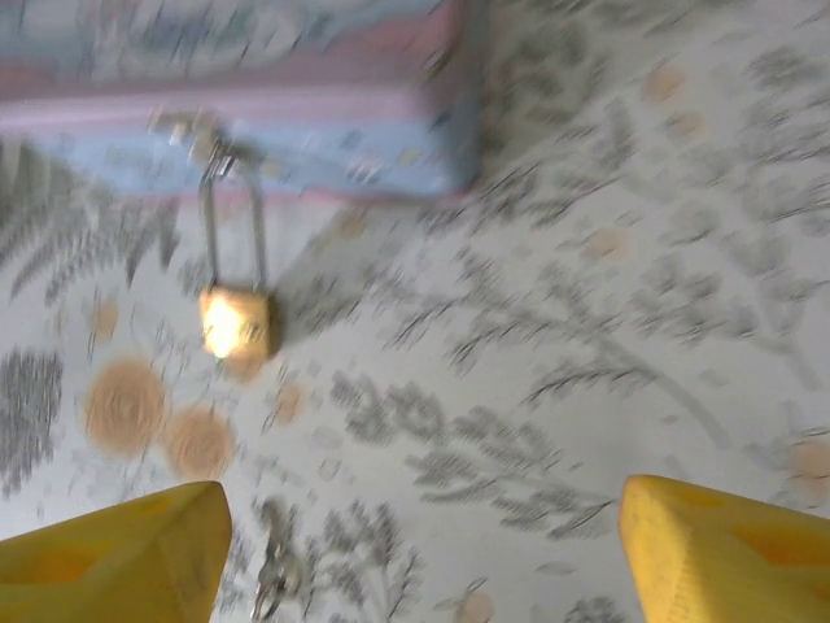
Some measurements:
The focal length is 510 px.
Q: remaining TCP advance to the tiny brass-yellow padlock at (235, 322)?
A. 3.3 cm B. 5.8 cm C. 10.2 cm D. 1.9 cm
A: C.
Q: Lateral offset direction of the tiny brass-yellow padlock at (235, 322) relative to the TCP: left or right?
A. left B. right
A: A.
